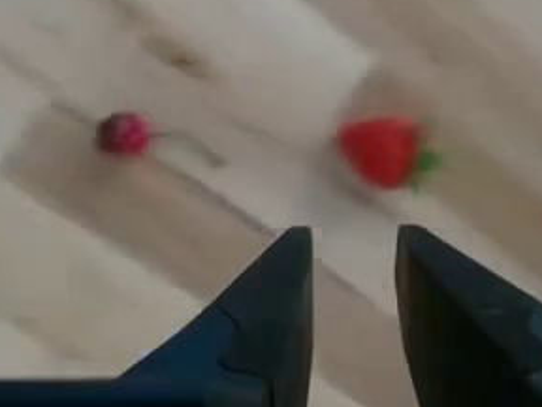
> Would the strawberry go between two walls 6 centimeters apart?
Yes
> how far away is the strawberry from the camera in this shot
~25.9 centimeters
